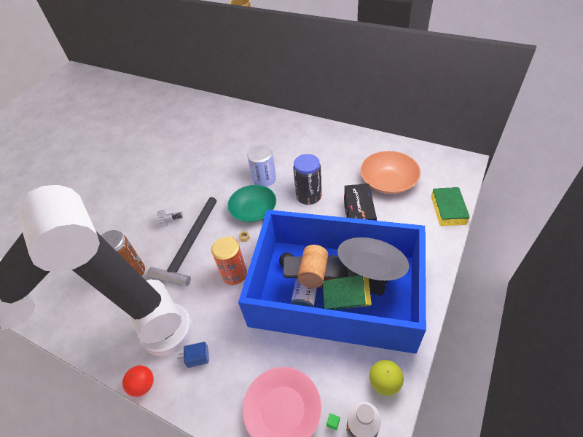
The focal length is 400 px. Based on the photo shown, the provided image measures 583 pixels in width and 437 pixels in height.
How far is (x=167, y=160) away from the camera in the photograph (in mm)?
1346

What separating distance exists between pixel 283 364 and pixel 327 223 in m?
0.339

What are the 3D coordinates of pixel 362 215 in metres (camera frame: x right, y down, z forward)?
(0.182, -0.008, 1.033)

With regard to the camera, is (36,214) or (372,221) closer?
(36,214)

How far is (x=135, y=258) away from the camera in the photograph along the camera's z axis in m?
1.012

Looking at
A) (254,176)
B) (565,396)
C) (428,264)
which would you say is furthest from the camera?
(254,176)

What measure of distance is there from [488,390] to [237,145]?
119.5 centimetres

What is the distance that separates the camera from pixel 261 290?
97.9 cm

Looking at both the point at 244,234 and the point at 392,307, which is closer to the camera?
the point at 392,307

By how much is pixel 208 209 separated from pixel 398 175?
0.571 m

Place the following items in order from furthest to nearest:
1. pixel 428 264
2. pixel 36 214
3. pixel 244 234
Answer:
pixel 244 234 → pixel 428 264 → pixel 36 214

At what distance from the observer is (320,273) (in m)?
0.858

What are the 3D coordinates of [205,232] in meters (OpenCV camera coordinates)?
(-0.242, 0.040, 1.134)

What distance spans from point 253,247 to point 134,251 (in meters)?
0.299

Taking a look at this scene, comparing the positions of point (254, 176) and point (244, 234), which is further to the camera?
point (254, 176)

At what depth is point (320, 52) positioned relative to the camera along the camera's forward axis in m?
1.240

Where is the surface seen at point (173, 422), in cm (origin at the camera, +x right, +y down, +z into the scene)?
(-23.9, 41.5, 82.1)

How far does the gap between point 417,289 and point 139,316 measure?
576 mm

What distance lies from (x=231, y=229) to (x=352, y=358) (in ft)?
1.582

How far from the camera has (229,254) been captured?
0.928m

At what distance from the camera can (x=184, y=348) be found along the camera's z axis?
884mm

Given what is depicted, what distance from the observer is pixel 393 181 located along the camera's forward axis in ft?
3.922

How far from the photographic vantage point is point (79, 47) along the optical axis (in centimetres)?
175.1
